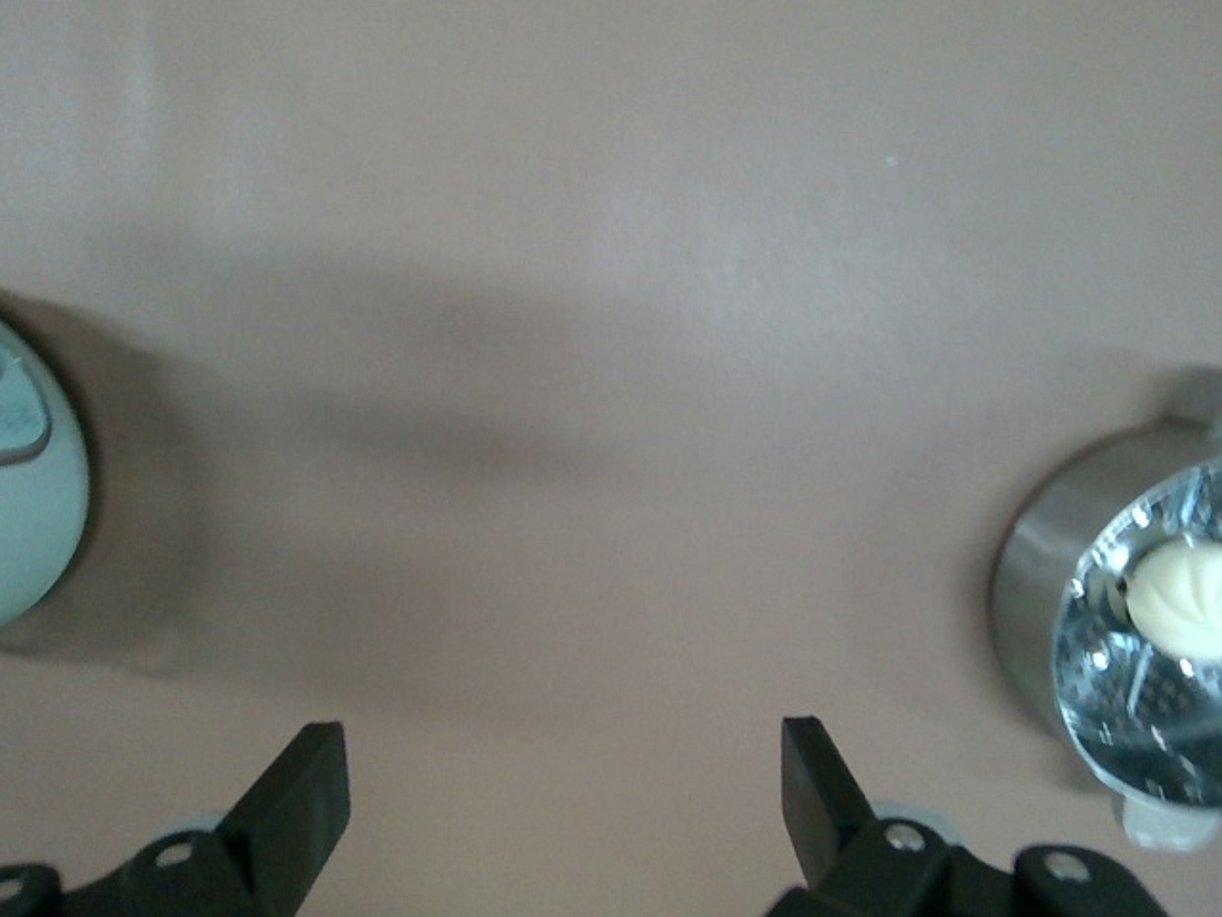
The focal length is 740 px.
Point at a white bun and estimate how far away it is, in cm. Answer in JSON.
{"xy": [1184, 593], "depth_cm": 46.1}
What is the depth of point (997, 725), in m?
0.532
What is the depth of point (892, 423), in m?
0.483
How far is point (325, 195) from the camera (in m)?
0.457
